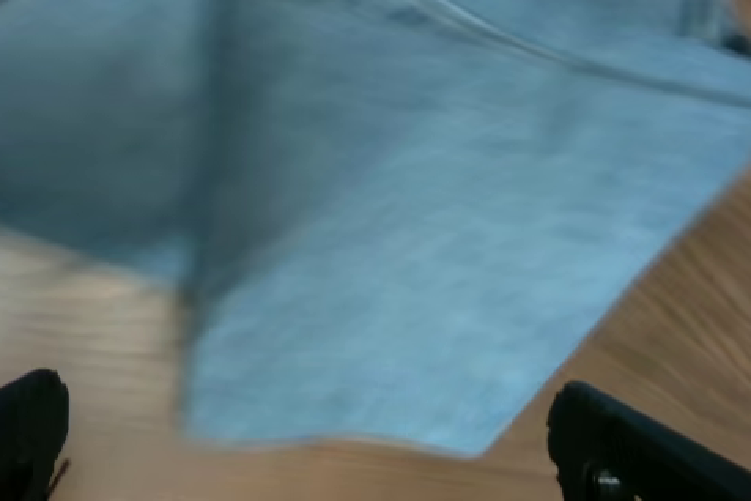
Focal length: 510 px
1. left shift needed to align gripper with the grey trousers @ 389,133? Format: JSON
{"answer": false}
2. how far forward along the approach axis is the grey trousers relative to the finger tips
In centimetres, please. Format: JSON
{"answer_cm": 13.0}
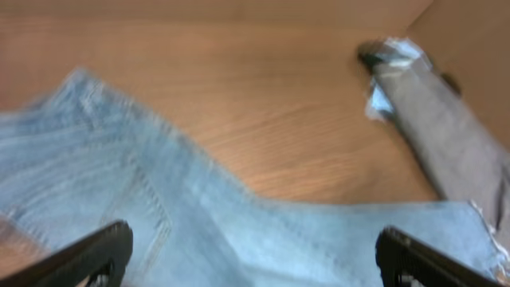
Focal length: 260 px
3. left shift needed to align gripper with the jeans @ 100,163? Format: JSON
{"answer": true}
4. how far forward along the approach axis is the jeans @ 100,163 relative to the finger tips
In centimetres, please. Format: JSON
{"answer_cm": 24.8}
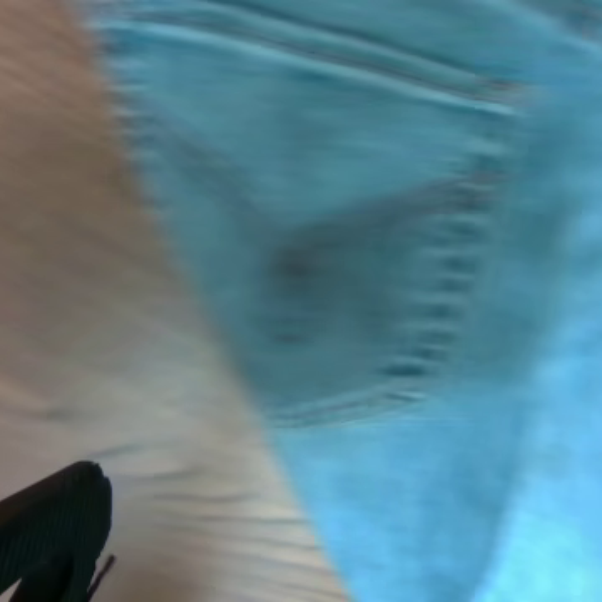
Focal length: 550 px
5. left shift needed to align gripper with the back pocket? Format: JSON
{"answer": true}
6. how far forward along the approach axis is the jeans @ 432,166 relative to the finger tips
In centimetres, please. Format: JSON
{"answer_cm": 14.9}
